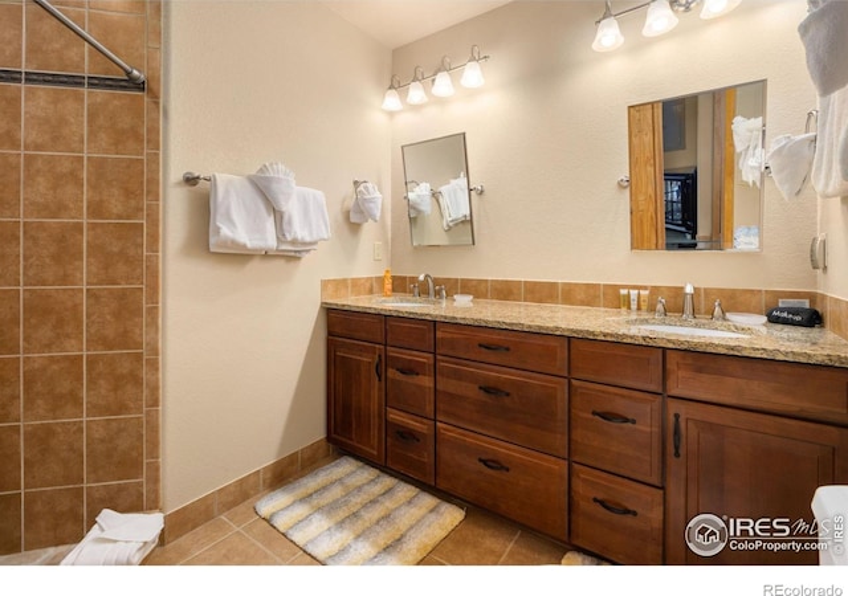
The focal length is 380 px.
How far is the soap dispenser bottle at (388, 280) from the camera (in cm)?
242.4
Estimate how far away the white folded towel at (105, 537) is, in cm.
138.0
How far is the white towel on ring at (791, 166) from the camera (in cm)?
130.7
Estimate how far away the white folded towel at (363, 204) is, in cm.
221.7
